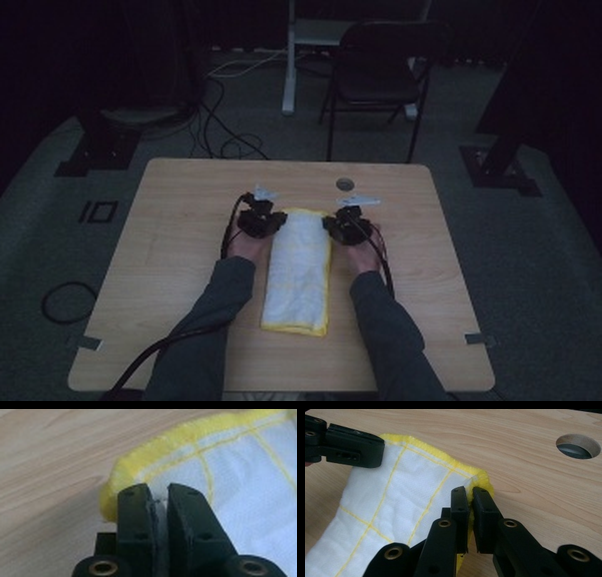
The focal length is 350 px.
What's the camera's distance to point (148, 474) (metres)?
0.112

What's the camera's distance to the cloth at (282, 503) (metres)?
0.136

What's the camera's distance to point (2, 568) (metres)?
0.151

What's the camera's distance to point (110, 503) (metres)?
0.111

